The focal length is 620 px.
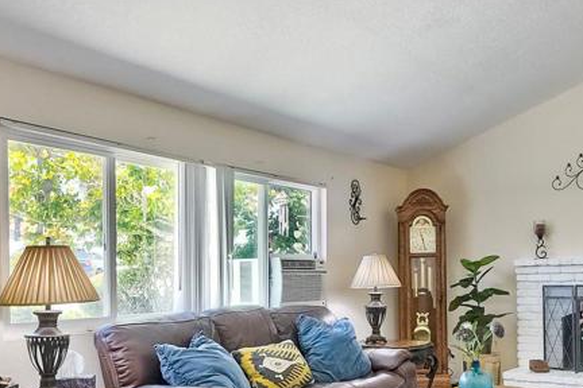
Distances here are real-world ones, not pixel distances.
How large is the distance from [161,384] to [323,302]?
2246 mm

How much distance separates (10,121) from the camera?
3346 millimetres

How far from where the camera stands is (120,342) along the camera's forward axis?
131 inches

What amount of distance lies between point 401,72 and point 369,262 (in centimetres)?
162

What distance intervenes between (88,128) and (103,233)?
61 centimetres

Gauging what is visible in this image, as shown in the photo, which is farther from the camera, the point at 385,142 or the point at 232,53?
the point at 385,142

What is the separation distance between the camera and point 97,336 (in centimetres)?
339

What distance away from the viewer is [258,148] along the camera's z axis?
16.2ft

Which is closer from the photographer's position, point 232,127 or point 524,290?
point 232,127

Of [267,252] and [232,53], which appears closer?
[232,53]

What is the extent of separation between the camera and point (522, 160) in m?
5.99

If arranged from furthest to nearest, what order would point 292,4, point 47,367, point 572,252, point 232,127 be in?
point 572,252, point 232,127, point 292,4, point 47,367

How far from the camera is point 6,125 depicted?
3.33 m

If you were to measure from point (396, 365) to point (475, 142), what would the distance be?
2880mm

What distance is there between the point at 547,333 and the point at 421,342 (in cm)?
148

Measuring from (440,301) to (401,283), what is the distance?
438 mm

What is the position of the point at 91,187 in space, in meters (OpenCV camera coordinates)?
(-1.15, -0.01, 3.73)

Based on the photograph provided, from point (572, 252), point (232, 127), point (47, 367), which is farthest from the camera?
point (572, 252)

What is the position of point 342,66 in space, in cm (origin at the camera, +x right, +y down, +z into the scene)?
(36, -83, 432)

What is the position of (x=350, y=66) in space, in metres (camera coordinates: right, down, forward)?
(0.41, -0.84, 4.35)

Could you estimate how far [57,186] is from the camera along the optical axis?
11.7 feet

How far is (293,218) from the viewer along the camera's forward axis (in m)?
5.30

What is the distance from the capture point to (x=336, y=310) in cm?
554
